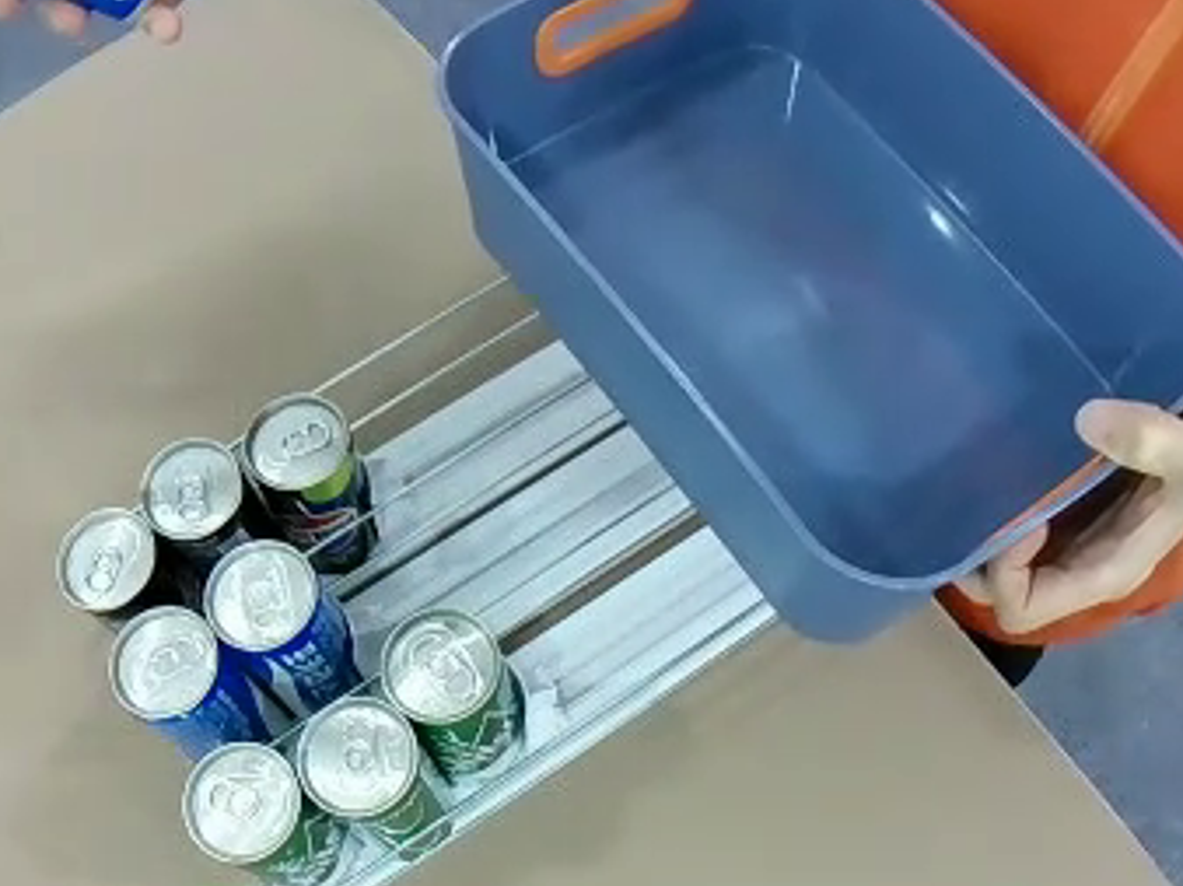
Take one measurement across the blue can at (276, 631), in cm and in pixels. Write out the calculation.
True size: about 4.8 cm
Endpoints: (242, 658), (329, 592)
Size in pixels = sqrt((329 - 242)^2 + (658 - 592)^2) = 109 px
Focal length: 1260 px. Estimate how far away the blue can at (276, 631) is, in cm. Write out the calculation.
Distance = focal length * true size / size in pixels = 1260 * 4.8 / 109 = 55.5 cm
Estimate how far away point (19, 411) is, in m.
0.743
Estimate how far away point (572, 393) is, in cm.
72.8
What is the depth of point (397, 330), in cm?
75.4
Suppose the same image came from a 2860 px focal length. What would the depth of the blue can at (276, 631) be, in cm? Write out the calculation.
Distance = focal length * true size / size in pixels = 2860 * 4.8 / 109 = 125.9 cm
